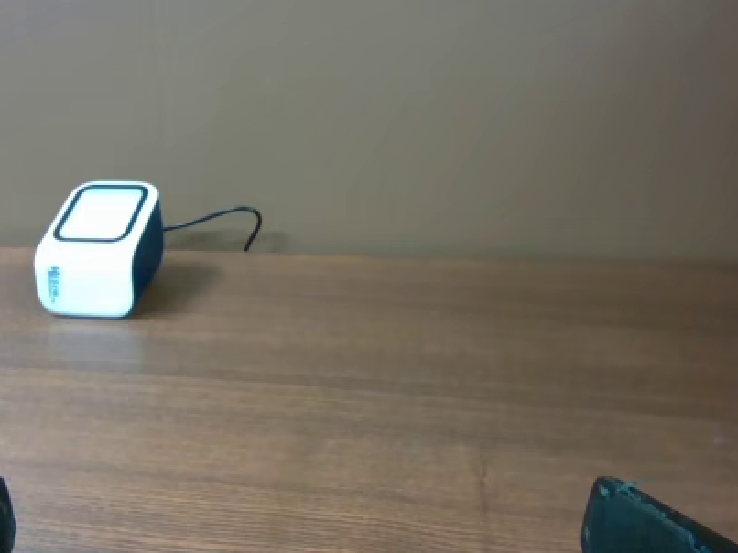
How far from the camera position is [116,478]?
0.332m

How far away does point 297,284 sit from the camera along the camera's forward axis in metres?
0.570

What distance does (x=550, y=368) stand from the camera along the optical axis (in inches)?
18.06

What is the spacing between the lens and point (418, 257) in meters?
0.657

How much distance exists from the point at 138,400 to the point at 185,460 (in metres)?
0.074

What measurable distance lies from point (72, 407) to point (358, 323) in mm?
235

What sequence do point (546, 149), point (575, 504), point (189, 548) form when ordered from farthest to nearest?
point (546, 149) > point (575, 504) > point (189, 548)

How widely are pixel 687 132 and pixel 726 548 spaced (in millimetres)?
609

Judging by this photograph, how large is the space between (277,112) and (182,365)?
281 mm

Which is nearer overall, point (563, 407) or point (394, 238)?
point (563, 407)

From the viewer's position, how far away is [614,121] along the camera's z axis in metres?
0.596

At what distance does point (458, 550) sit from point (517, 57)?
1.446ft

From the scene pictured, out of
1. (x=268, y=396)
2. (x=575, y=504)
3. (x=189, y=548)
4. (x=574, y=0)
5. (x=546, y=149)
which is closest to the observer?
(x=189, y=548)

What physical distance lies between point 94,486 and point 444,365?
0.844 feet

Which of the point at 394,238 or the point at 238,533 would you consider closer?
the point at 238,533

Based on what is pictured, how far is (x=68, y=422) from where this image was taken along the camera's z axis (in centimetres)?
37.4

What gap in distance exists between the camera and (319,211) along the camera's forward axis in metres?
0.636

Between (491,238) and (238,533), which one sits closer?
(238,533)

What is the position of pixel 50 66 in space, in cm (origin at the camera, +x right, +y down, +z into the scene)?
(-32.3, -21.3, 56.9)

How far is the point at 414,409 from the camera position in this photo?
407mm

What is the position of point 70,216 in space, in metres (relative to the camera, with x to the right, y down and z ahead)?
(-0.271, -0.054, 0.513)

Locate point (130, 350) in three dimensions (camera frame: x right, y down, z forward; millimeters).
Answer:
(-190, 59, 455)

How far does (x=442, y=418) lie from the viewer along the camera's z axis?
400 millimetres
